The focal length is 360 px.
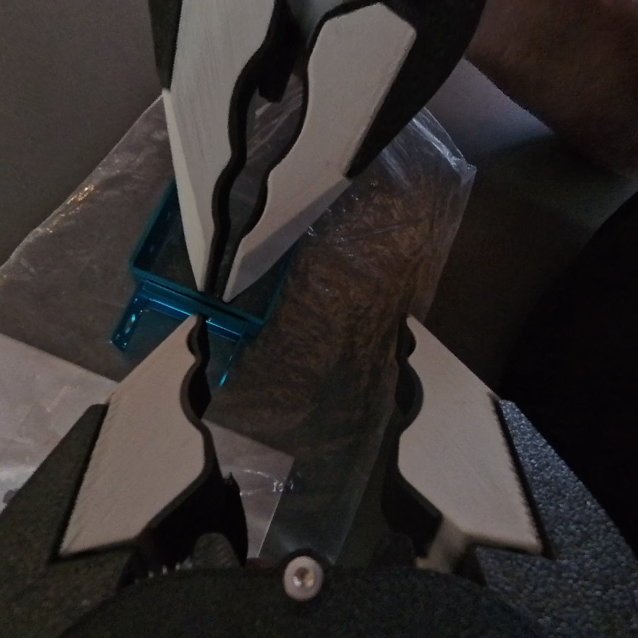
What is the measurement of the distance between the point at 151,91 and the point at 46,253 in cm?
10.0

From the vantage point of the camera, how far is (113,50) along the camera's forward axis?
185 millimetres

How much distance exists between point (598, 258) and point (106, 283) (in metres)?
0.250

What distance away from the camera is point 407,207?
0.733ft

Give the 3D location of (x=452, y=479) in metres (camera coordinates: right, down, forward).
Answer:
(0.026, 0.032, 0.069)

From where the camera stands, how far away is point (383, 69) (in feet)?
0.356

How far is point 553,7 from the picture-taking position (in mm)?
209

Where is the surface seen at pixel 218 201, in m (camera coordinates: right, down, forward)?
(-0.034, -0.038, 0.121)

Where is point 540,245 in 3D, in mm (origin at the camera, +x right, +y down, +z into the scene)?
(153, -49, 257)

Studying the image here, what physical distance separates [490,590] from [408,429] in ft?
0.108

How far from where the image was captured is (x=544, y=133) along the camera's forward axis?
0.966ft

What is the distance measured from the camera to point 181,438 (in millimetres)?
76

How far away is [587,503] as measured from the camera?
0.065 m

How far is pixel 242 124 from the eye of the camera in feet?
0.407

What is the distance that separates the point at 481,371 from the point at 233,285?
0.494ft

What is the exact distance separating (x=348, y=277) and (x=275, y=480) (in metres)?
0.108

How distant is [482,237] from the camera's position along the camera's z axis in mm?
239
